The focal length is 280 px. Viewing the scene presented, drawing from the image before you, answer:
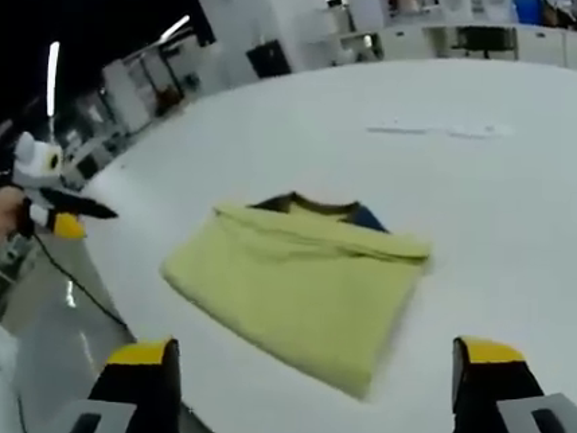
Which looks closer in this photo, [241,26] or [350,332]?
[350,332]

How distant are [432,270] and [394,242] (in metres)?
0.05

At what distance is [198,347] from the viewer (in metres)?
0.31

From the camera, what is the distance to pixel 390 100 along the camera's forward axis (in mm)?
656

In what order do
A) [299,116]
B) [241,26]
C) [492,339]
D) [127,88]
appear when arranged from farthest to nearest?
[127,88] → [241,26] → [299,116] → [492,339]

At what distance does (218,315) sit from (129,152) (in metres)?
1.57

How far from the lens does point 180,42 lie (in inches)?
224.22

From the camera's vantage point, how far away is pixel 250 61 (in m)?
2.26

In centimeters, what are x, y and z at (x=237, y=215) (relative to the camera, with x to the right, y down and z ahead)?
(-8.5, -0.1, 47.2)

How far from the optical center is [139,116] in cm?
576.6

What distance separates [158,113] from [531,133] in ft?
23.68

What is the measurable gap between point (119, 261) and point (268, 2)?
2.88 meters

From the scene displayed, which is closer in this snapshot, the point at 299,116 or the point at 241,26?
the point at 299,116

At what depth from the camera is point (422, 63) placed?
838mm

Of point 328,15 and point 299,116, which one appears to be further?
point 328,15

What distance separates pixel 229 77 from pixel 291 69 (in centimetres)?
105.4

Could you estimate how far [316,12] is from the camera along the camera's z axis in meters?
2.26

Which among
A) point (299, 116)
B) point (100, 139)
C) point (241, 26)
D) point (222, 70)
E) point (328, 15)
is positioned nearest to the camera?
point (299, 116)

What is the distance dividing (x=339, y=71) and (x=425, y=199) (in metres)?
0.90

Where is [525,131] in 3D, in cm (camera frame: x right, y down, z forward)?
(43.1, -16.1, 37.4)

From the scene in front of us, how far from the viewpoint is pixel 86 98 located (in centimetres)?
473.4

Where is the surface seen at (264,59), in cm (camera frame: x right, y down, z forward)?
(-25.3, -145.7, 237.8)

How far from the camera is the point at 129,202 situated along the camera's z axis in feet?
2.68
